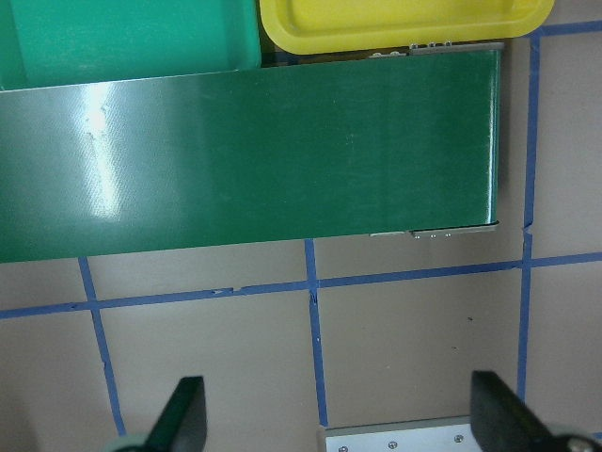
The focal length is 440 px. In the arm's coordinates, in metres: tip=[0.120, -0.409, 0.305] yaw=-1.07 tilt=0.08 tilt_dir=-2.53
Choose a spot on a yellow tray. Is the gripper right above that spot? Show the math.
Yellow tray: at (302, 25)
Where the gripper would land: (313, 237)
Offset right in the picture ≈ -0.005 m
Offset up in the picture ≈ 0.194 m
Picture right, in the arm's axes = (cos(yaw), sin(yaw)) = (cos(-1.07), sin(-1.07)) = (0.480, -0.877)
Picture up, in the arm's axes = (-sin(yaw), cos(yaw)) = (0.877, 0.480)
Move = offset right × picture right + offset up × picture up = -0.005 × (0.480, -0.877) + 0.194 × (0.877, 0.480) = (0.168, 0.098) m
Target = tip + move = (0.120, -0.409) + (0.168, 0.098) = (0.288, -0.311) m
Distance to move = √(0.168² + 0.098²) = 0.194 m
Lined up (within 0.02 m)? 0.194 ≥ 0.02, so no
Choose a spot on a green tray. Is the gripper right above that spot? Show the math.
Green tray: at (55, 41)
Where the gripper would land: (313, 237)
Offset right in the picture ≈ -0.242 m
Offset up in the picture ≈ 0.186 m
Picture right, in the arm's axes = (cos(yaw), sin(yaw)) = (cos(-1.07), sin(-1.07)) = (0.480, -0.877)
Picture up, in the arm's axes = (-sin(yaw), cos(yaw)) = (0.877, 0.480)
Move = offset right × picture right + offset up × picture up = -0.242 × (0.480, -0.877) + 0.186 × (0.877, 0.480) = (0.047, 0.302) m
Target = tip + move = (0.120, -0.409) + (0.047, 0.302) = (0.167, -0.107) m
Distance to move = √(0.047² + 0.302²) = 0.306 m
Lined up (within 0.02 m)? 0.306 ≥ 0.02, so no
